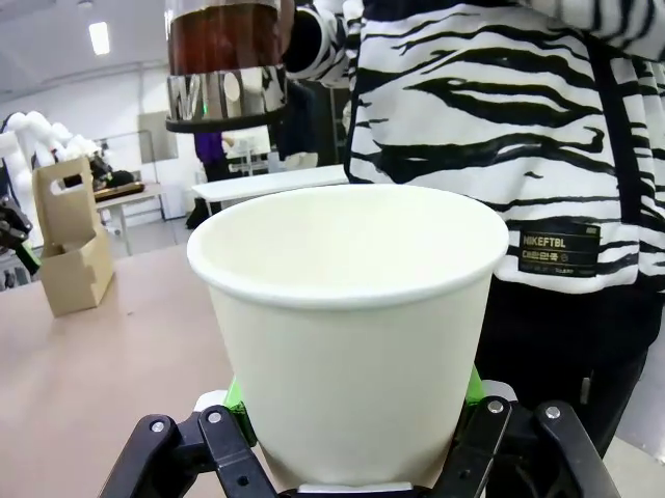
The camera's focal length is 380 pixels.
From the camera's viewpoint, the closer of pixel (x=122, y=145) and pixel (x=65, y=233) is pixel (x=65, y=233).
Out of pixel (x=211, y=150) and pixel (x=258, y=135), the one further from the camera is pixel (x=258, y=135).
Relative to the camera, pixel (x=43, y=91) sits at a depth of 4.39m.
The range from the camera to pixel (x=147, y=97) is 5.35m.
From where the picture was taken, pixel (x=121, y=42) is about 3.66m away.
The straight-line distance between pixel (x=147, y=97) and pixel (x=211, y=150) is 2.77m.
